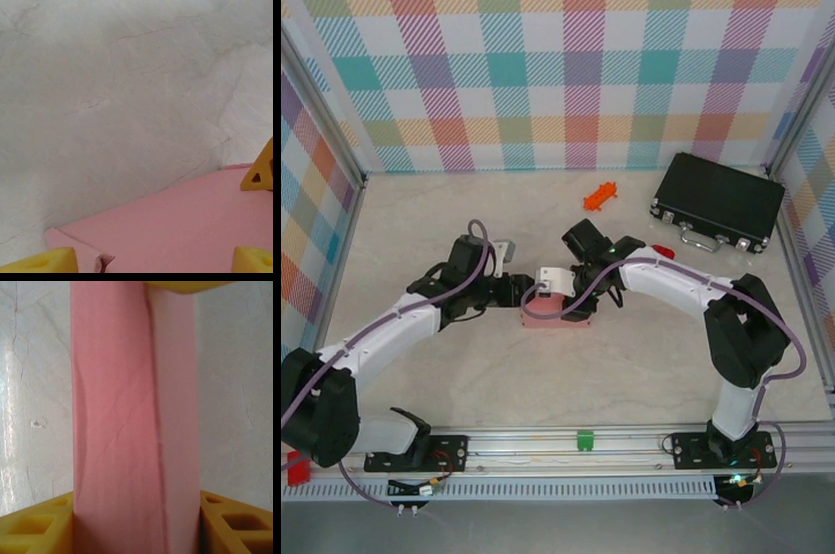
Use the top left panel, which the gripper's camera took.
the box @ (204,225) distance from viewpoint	12.9 centimetres
